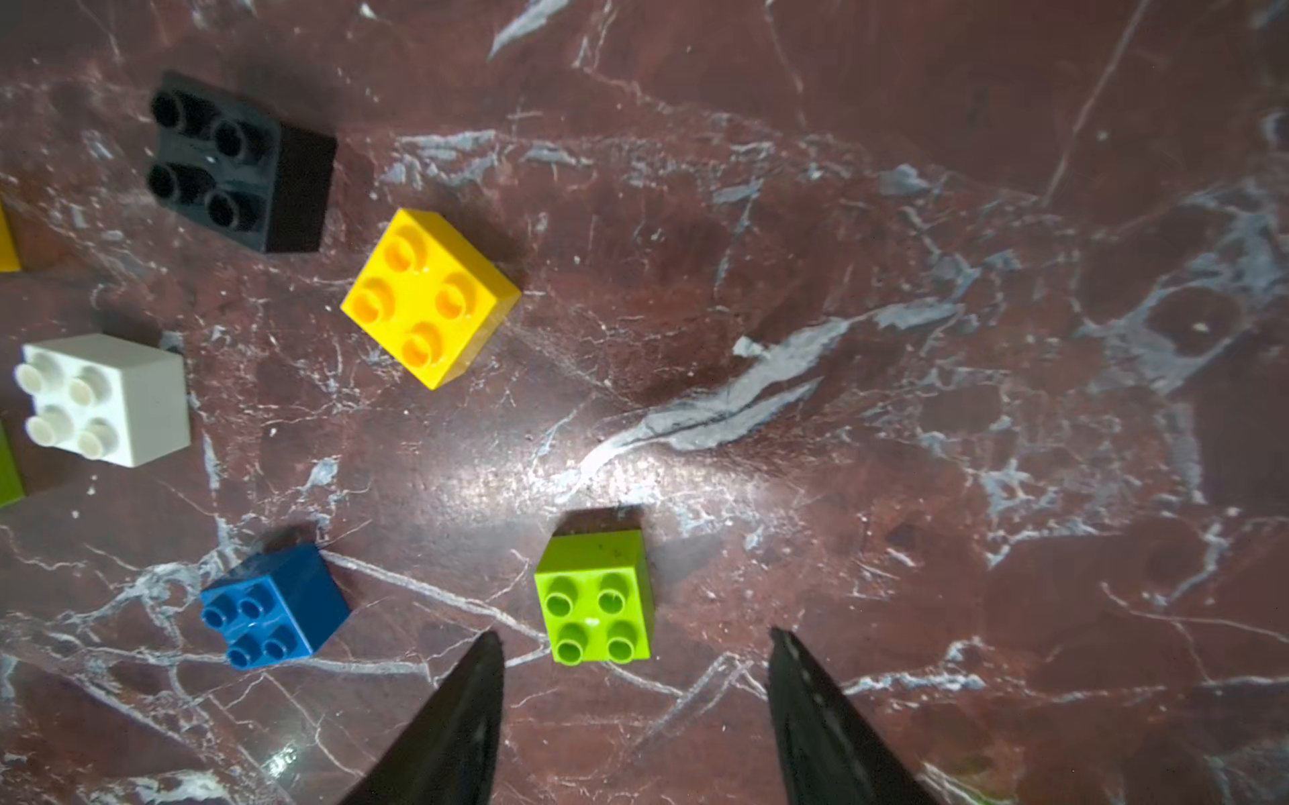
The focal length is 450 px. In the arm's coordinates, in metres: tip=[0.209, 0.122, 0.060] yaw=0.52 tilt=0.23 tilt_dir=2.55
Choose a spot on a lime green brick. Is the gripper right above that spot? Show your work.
Lime green brick: pixel (593, 568)
Where the gripper would land: (655, 513)
Error right in the picture ≈ -0.017 m
Error up in the picture ≈ -0.008 m
Picture right, in the arm's axes = (cos(yaw), sin(yaw)) = (cos(0.52), sin(0.52)) = (0.868, 0.497)
Picture up, in the arm's axes = (-sin(yaw), cos(yaw)) = (-0.497, 0.868)
Move = error right × picture right + error up × picture up = -0.017 × (0.868, 0.497) + (-0.008) × (-0.497, 0.868) = (-0.011, -0.015) m
Goal = tip + move = (0.209, 0.122) + (-0.011, -0.015) = (0.198, 0.107) m
Length of the move = √((-0.011)² + (-0.015)²) = 0.019 m
Lined up (within 0.02 m)? 0.019 < 0.02, so yes
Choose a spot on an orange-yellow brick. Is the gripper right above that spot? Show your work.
Orange-yellow brick: pixel (432, 300)
Where the gripper would land: (655, 513)
Error right in the picture ≈ -0.058 m
Error up in the picture ≈ 0.066 m
Picture right, in the arm's axes = (cos(yaw), sin(yaw)) = (cos(0.52), sin(0.52)) = (0.868, 0.497)
Picture up, in the arm's axes = (-sin(yaw), cos(yaw)) = (-0.497, 0.868)
Move = error right × picture right + error up × picture up = -0.058 × (0.868, 0.497) + 0.066 × (-0.497, 0.868) = (-0.083, 0.028) m
Goal = tip + move = (0.209, 0.122) + (-0.083, 0.028) = (0.126, 0.150) m
Length of the move = √((-0.083)² + 0.028²) = 0.088 m
Lined up (within 0.02 m)? 0.088 ≥ 0.02, so no
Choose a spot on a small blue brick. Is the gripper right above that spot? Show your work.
Small blue brick: pixel (275, 608)
Where the gripper would land: (655, 513)
Error right in the picture ≈ -0.128 m
Error up in the picture ≈ -0.033 m
Picture right, in the arm's axes = (cos(yaw), sin(yaw)) = (cos(0.52), sin(0.52)) = (0.868, 0.497)
Picture up, in the arm's axes = (-sin(yaw), cos(yaw)) = (-0.497, 0.868)
Move = error right × picture right + error up × picture up = -0.128 × (0.868, 0.497) + (-0.033) × (-0.497, 0.868) = (-0.095, -0.092) m
Goal = tip + move = (0.209, 0.122) + (-0.095, -0.092) = (0.114, 0.030) m
Length of the move = √((-0.095)² + (-0.092)²) = 0.132 m
Lined up (within 0.02 m)? 0.132 ≥ 0.02, so no
